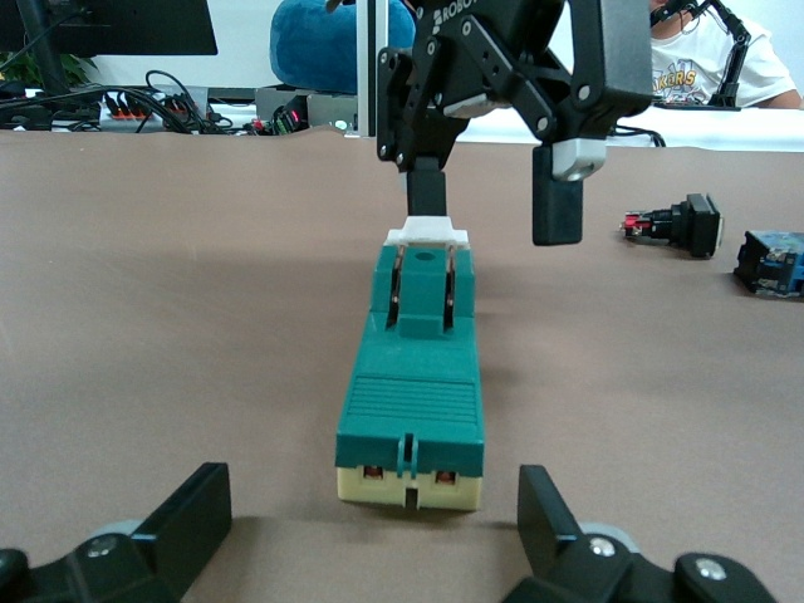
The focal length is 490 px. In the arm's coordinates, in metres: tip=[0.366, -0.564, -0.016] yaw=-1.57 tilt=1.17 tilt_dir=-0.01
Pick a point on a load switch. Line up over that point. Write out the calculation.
Load switch: pixel (413, 378)
Going straight down, the gripper lands at: (375, 491)
Gap right in the image ≈ 0.012 m
Gap up in the image ≈ 0.017 m
Image right, in the arm's axes = (cos(yaw), sin(yaw)) = (cos(-1.57), sin(-1.57)) = (0.001, -1.000)
Image up, in the arm's axes = (-sin(yaw), cos(yaw)) = (1.000, 0.001)
Move = gap right × image right + gap up × image up = 0.012 × (0.001, -1.000) + 0.017 × (1.000, 0.001) = (0.017, -0.012) m
New position = tip + move = (0.366, -0.564) + (0.017, -0.012) = (0.383, -0.576) m
Distance to move = √(0.017² + (-0.012)²) = 0.021 m
Lined up before the move (within 0.02 m)? 0.021 ≥ 0.02, so no
